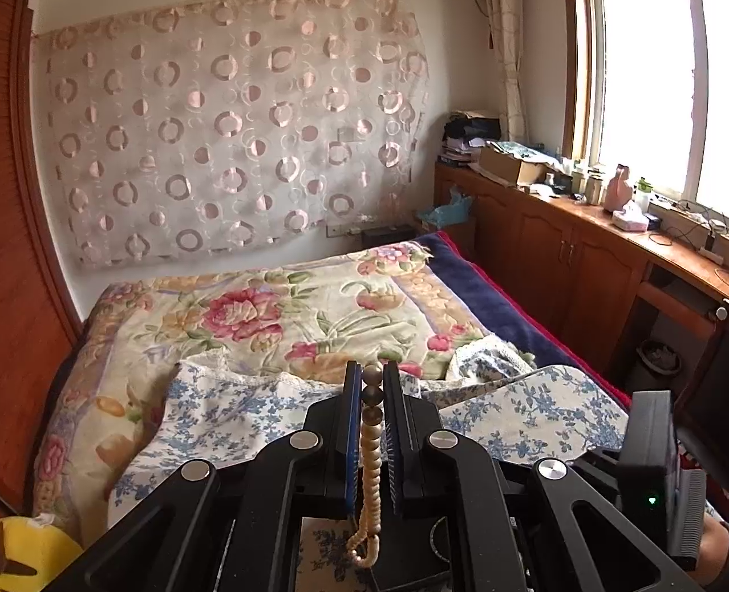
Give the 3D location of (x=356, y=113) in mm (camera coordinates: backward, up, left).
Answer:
(-1839, 1052, 52)

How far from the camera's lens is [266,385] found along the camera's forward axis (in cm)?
80.6

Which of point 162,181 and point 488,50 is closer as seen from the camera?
point 162,181

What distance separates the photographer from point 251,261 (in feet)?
6.75

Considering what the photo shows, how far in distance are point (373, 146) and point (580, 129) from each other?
1239mm

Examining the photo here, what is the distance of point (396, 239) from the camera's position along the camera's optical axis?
215.5 cm

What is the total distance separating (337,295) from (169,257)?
125.7 centimetres

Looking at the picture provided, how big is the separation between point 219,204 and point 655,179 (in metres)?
2.36

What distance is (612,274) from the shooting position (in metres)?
1.17

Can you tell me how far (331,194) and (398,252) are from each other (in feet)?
2.60

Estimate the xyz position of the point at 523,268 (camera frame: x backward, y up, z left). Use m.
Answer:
(-1.663, 0.137, -0.810)

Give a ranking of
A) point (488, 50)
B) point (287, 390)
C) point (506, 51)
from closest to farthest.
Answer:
point (287, 390), point (506, 51), point (488, 50)

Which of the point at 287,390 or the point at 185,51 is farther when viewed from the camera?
the point at 185,51

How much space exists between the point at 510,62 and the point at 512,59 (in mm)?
26

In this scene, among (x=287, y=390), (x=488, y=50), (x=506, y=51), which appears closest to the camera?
(x=287, y=390)

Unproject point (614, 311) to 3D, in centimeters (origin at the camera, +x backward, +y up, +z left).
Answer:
(-118.2, -7.4, -102.9)

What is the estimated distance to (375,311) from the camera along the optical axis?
3.729ft

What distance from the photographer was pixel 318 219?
2.10 m

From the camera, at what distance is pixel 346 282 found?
4.222 feet

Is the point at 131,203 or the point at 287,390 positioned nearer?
the point at 287,390

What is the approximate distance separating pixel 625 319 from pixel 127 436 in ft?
5.52

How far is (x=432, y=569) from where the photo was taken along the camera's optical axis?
0.791 ft

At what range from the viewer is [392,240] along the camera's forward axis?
215.6 cm
